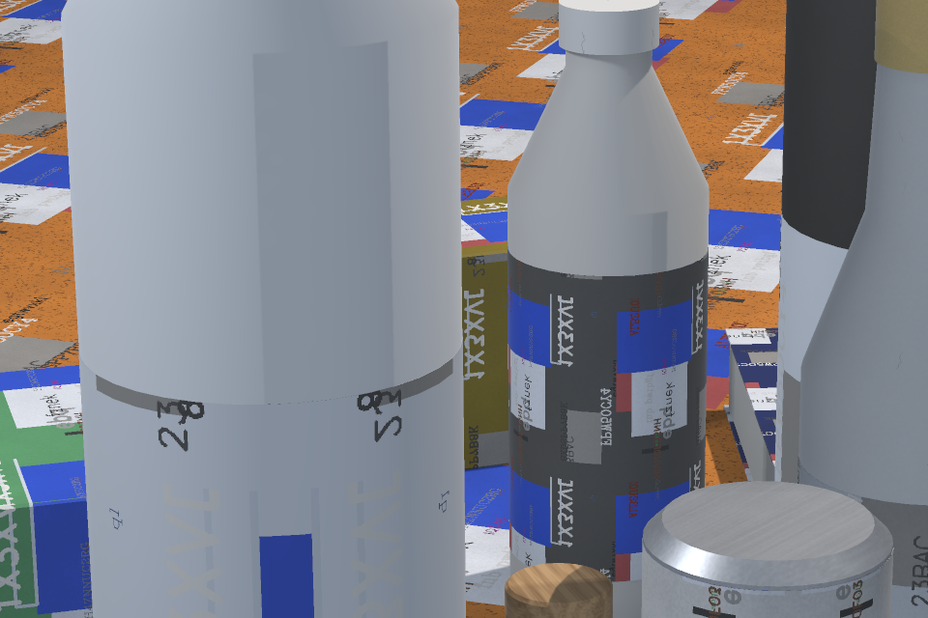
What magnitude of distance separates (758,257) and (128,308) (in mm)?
662

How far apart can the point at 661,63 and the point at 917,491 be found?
0.963 metres

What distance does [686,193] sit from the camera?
856mm

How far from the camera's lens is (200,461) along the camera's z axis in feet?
2.062

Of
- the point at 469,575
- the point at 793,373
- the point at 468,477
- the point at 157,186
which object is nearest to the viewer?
the point at 157,186

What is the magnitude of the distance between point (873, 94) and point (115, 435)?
0.208 m

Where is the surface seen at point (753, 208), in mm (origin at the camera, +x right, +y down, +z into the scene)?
(134, -47, 1331)

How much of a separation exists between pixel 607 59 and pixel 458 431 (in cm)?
21.8

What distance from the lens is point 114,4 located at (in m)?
0.612

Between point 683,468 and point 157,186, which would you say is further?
point 683,468

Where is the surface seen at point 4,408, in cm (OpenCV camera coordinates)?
(-13.8, 3.0, 86.7)

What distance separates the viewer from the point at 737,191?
135.8 centimetres

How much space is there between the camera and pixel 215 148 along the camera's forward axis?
0.606 meters

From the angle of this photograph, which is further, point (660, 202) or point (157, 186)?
point (660, 202)

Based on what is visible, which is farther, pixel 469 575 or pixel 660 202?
pixel 469 575

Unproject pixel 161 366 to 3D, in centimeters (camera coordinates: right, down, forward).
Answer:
(-6.5, 1.2, 62.5)

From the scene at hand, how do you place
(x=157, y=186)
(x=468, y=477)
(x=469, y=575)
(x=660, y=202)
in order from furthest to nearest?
(x=468, y=477), (x=469, y=575), (x=660, y=202), (x=157, y=186)

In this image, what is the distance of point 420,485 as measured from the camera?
2.119ft

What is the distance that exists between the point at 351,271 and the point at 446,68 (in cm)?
5.0

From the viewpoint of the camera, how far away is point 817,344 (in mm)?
686

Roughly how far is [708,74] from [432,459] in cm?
96.3

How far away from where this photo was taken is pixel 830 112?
72.3cm

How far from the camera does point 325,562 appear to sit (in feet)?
2.087
